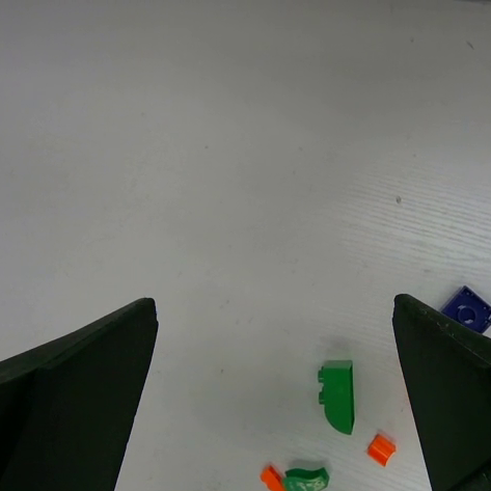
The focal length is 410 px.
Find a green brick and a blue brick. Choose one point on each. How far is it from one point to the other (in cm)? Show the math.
Green brick: at (337, 394), depth ≈ 29.8 cm
Blue brick: at (470, 310), depth ≈ 30.0 cm
Gap in the image plane ≈ 11.5 cm
Depth gap = 30.0 - 29.8 = 0.2 cm
Straight-line distance = √(gap in the image plane² + depth gap²) = √(11.5² + 0.2²) = 11.5 cm
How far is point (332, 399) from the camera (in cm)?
29.8
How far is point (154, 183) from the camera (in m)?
0.38
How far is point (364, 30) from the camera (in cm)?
34.4
